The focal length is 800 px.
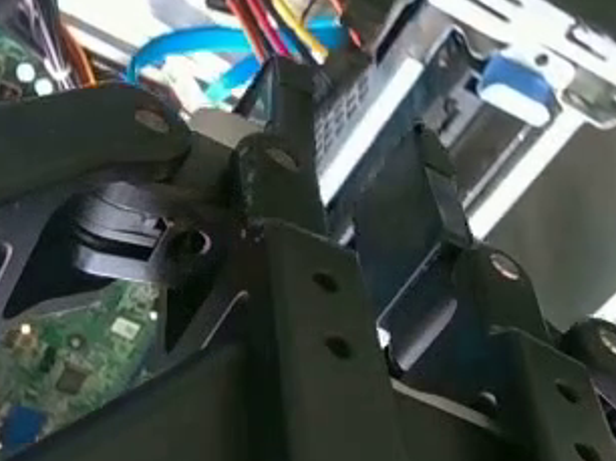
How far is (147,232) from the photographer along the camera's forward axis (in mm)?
108

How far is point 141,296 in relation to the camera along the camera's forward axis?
1.362ft

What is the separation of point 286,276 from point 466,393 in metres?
0.034

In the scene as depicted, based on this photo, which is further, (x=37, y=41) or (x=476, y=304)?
(x=37, y=41)

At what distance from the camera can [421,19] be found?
0.666 ft

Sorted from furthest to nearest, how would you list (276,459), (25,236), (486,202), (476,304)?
(486,202) → (476,304) → (25,236) → (276,459)

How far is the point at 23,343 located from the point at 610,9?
36.5cm

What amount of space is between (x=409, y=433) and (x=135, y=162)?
4.7cm

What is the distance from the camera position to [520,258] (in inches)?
12.06

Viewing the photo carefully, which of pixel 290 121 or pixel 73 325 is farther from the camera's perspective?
pixel 73 325

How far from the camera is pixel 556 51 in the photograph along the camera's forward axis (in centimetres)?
17.8

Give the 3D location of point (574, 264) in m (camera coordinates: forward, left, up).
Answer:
(0.268, -0.089, -0.011)

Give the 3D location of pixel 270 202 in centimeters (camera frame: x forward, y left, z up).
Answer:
(10.9, 0.5, 0.4)

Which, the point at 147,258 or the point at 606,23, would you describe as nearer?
the point at 147,258

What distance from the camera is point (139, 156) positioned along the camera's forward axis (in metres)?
0.103

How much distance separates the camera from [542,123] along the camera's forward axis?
19.8cm

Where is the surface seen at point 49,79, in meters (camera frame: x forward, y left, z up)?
(0.337, 0.111, 0.065)

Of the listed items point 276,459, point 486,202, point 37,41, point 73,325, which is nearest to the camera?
point 276,459

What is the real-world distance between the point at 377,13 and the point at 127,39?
0.691 feet

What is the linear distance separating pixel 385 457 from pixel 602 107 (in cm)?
14.5

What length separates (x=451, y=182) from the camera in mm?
145

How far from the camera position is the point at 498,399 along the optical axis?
10.1cm
